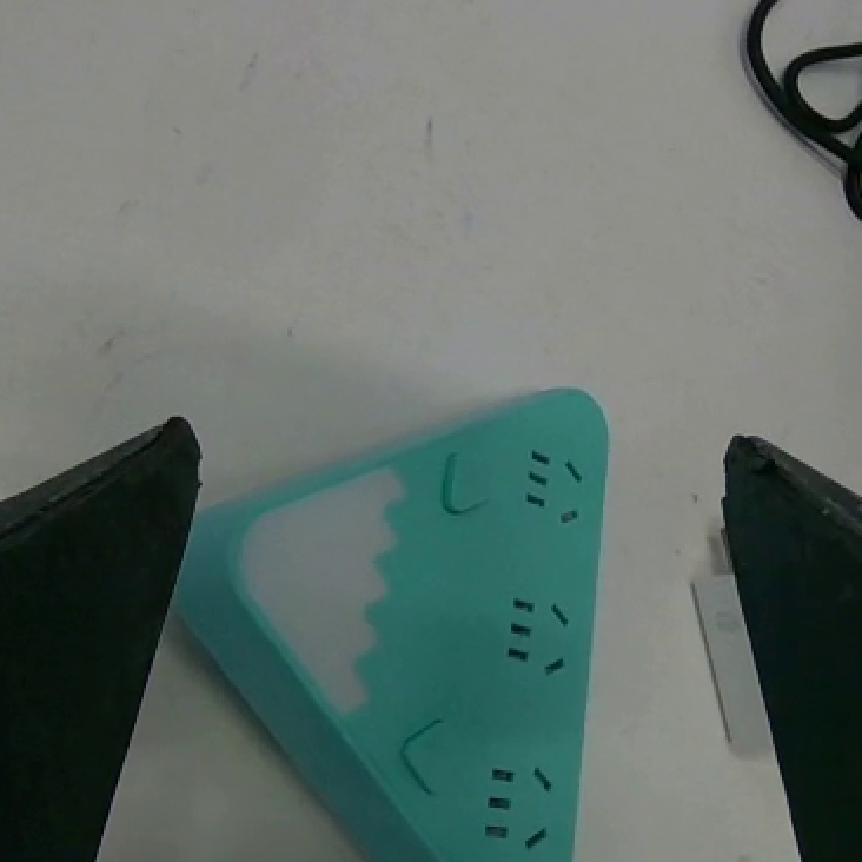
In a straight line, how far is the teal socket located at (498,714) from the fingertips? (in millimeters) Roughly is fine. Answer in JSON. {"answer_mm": 110}
